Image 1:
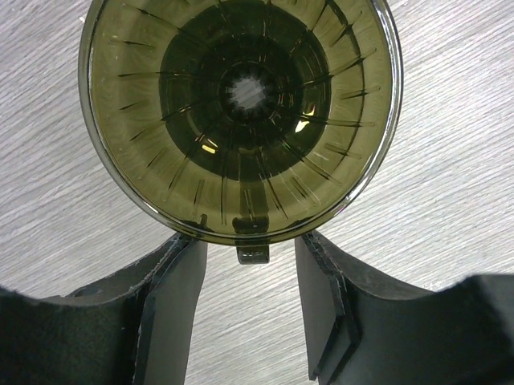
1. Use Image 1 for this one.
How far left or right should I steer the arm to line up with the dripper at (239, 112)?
Left by 0.6 centimeters
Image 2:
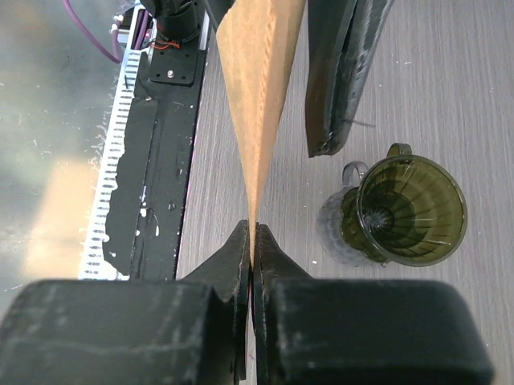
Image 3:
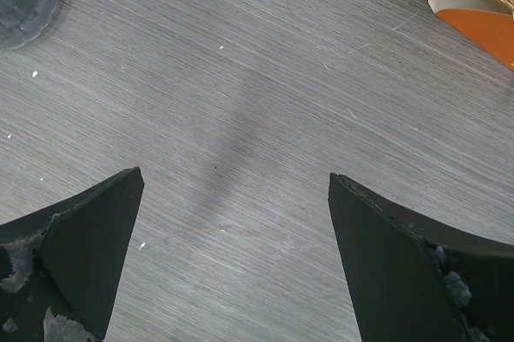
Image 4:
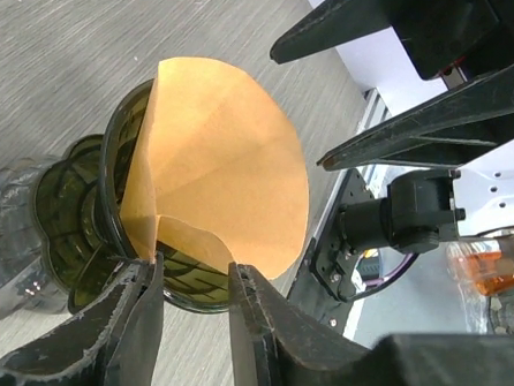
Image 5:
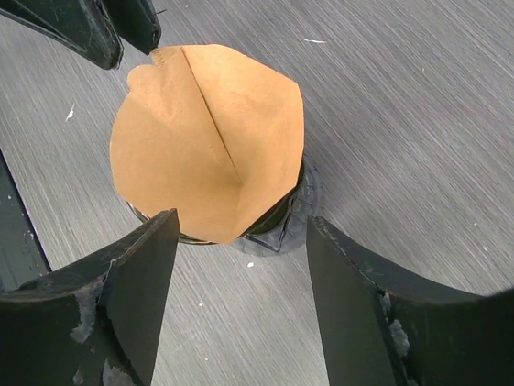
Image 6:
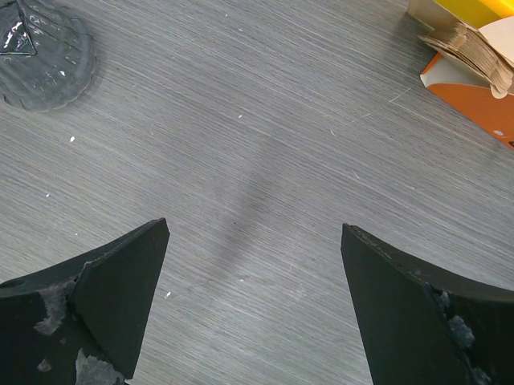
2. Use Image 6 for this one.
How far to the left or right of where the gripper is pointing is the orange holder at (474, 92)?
Right by 18.9 centimeters
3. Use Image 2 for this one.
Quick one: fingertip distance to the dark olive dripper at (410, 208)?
25.5 centimeters
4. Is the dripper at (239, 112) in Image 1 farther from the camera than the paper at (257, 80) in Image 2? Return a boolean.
True
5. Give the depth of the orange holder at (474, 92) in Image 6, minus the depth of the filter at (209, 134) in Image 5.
7.4 centimeters
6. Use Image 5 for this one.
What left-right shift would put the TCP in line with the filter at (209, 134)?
Left by 1.8 centimeters
